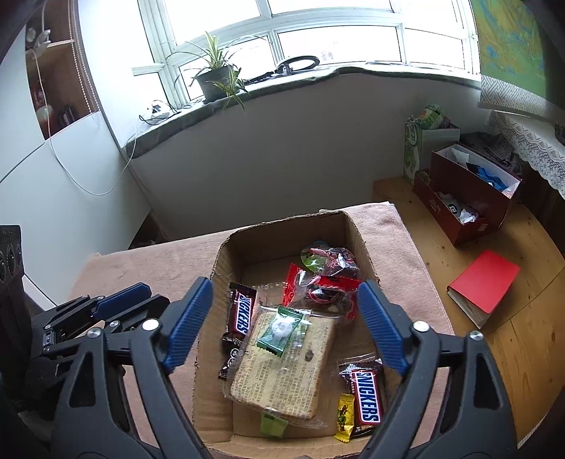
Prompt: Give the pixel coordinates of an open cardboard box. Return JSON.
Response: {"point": [357, 243]}

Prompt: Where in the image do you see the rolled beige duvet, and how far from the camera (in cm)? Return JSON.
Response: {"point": null, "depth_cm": null}

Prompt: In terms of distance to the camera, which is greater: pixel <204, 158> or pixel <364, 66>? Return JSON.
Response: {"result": "pixel <204, 158>"}

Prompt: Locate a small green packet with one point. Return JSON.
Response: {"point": [282, 330]}

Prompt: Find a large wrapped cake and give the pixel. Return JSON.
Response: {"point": [289, 367]}

